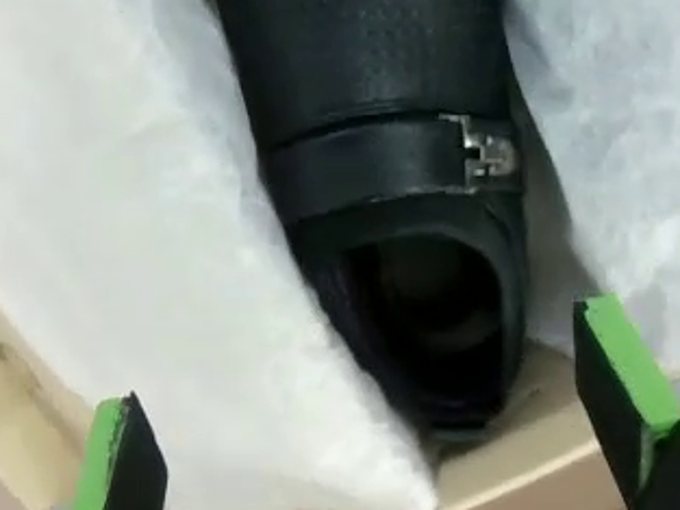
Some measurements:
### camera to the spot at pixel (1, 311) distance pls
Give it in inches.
14.6 inches

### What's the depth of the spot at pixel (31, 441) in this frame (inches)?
15.6 inches

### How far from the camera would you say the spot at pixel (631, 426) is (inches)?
4.6 inches

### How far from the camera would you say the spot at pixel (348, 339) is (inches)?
10.4 inches

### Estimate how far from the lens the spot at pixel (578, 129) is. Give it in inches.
9.9 inches

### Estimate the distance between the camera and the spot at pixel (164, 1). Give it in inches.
8.0 inches

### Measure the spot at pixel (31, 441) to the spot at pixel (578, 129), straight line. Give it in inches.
12.5 inches

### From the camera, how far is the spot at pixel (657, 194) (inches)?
9.7 inches

